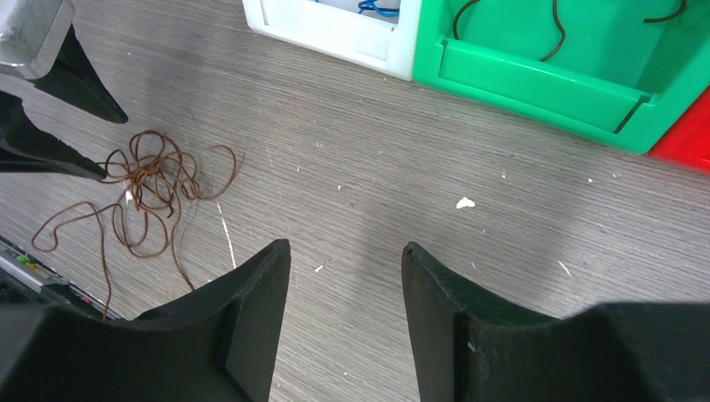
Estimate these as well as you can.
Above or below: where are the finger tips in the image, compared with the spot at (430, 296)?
Above.
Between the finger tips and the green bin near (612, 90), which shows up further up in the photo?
The green bin near (612, 90).
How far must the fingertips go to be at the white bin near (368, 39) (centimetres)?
About 12.5 cm.
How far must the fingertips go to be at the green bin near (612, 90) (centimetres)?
About 13.9 cm.
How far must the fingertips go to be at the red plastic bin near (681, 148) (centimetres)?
About 15.3 cm.
